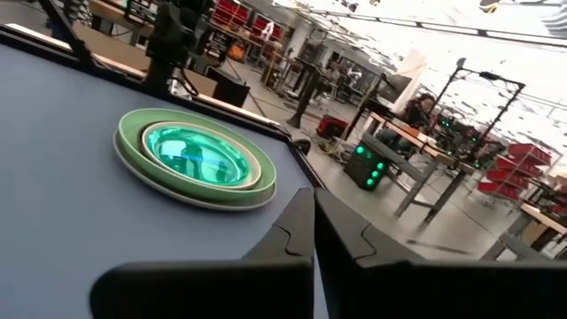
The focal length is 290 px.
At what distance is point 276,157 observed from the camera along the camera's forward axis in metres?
0.696

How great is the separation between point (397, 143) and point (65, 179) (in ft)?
12.936

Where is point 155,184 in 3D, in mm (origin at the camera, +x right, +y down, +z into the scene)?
(-160, 31, 363)

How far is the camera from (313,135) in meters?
4.726

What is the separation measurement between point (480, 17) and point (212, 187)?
5.503 metres

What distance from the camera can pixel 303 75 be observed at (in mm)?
5250

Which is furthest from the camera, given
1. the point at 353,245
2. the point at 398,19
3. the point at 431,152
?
the point at 398,19

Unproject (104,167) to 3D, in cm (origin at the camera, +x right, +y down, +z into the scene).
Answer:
(-22.3, 0.8, 35.9)

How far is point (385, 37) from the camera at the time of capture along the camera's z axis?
201.34 inches

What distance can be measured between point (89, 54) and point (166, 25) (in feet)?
0.598

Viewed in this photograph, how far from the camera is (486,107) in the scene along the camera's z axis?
12.516 feet

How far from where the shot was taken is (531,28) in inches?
156.69

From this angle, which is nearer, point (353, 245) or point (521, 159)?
point (353, 245)

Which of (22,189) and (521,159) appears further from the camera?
(521,159)

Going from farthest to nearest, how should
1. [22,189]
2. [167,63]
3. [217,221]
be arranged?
1. [167,63]
2. [217,221]
3. [22,189]

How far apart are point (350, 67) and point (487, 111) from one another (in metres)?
2.273

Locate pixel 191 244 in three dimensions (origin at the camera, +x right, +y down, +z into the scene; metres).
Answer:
(-0.100, 0.093, 0.320)

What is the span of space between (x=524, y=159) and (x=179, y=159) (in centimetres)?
529.4

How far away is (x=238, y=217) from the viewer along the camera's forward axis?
1.316ft

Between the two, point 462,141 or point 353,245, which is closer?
point 353,245

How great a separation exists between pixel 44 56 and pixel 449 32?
5489 millimetres

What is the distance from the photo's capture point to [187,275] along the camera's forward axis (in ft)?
0.112

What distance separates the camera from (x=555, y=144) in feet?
12.967
